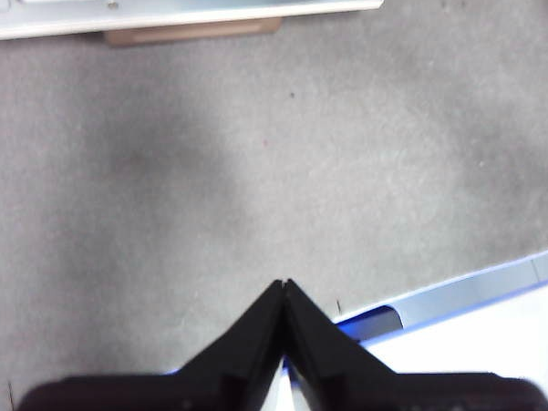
The image puts pixel (441, 214) at a depth of 36 cm.
Pixel (43, 70) lies at roughly 31 cm from the camera.
Measured from the camera, pixel (84, 151) is 30 cm away.
Given pixel (325, 125) and pixel (522, 113), the farther one from the lens is pixel (522, 113).
